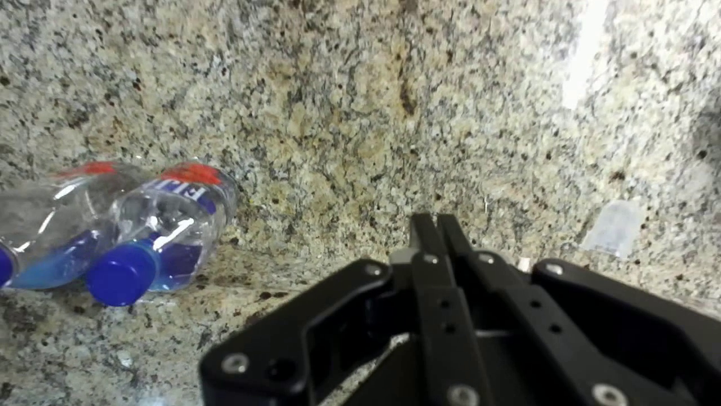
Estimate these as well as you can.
- camera depth of the raised ledge @ <113, 361> (centimetres): 31.0
- the spot at <310, 26> camera distance (centimetres): 36.1
- distance from camera to the spot at <508, 235> (centimetres): 43.9
- viewer distance to the spot at <607, 39> (centimetres): 38.7
- the spot at <268, 391> depth (centimetres): 8.4
- the spot at <440, 124> depth (centimetres): 39.7
- distance from the raised ledge @ <113, 361> to the spot at <310, 26> (centimetres): 31.1
- distance from camera to the spot at <136, 81> (centimetres): 36.1
